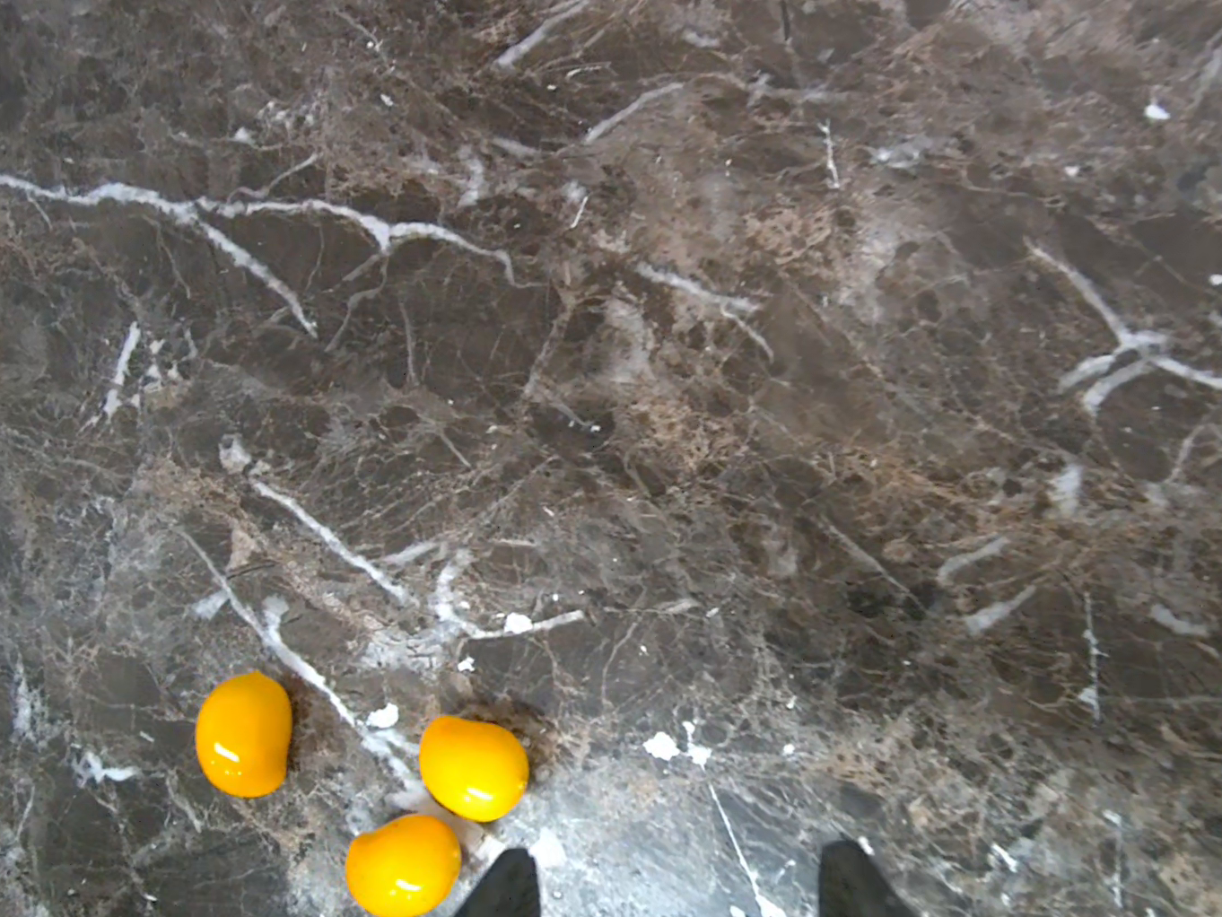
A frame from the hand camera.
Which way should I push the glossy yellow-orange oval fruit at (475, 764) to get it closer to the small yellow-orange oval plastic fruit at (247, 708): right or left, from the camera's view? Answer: Left.
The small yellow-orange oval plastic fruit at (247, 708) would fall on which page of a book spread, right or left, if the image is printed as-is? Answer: Left.
